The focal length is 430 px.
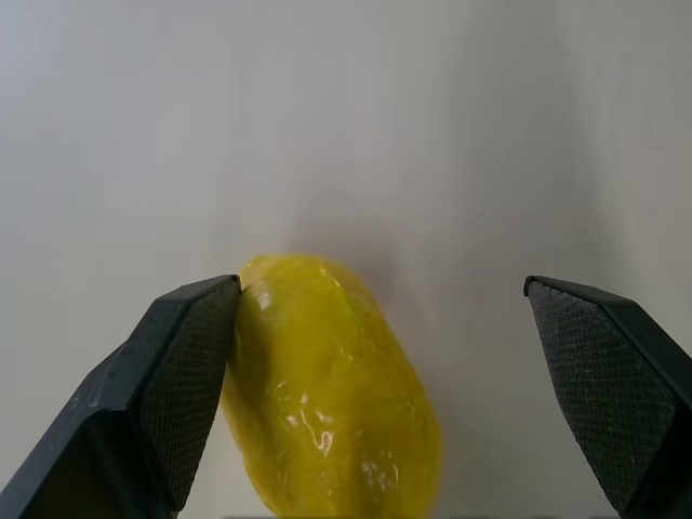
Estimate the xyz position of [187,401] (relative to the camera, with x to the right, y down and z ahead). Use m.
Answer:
(-0.026, 0.023, 0.070)

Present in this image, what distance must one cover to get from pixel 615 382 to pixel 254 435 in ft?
0.216

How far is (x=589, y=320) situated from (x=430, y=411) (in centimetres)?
3.5

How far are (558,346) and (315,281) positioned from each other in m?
0.053

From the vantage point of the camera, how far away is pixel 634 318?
7.0cm

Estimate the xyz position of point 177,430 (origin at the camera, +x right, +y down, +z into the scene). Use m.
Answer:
(-0.027, 0.027, 0.067)

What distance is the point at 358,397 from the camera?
3.05 inches

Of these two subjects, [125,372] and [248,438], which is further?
[248,438]

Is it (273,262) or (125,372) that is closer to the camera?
(125,372)

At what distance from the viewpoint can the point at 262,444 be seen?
83 mm

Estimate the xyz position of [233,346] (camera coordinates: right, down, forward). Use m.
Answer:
(-0.025, 0.019, 0.092)

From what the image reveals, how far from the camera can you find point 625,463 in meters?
0.066

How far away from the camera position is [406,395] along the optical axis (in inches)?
3.22

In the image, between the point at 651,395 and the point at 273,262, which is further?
the point at 273,262

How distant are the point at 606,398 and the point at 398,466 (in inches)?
1.49

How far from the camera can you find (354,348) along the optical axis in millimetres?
82

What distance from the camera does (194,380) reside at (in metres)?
0.073

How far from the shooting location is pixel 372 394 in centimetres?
7.9

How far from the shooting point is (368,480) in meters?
0.074

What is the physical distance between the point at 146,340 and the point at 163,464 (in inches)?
0.73

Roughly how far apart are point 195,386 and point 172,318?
13mm
